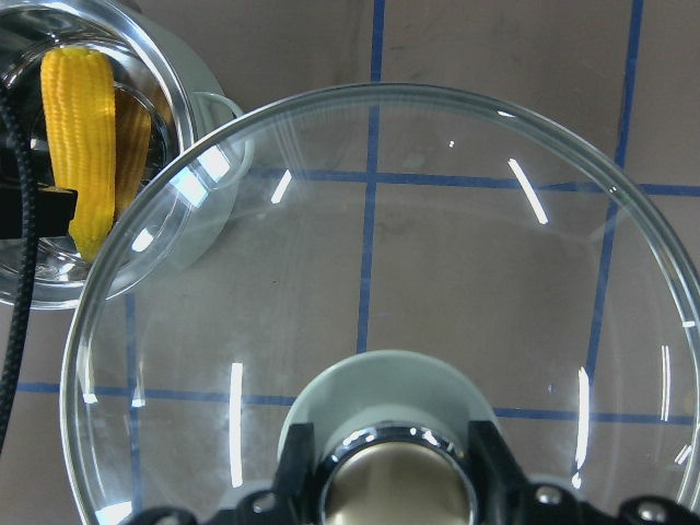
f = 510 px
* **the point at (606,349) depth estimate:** 51.3 centimetres.
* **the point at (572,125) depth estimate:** 47.8 centimetres.
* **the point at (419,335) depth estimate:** 51.6 centimetres.
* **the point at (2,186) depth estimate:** 26.2 centimetres.
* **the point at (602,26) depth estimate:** 46.2 centimetres.
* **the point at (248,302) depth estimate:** 45.9 centimetres.
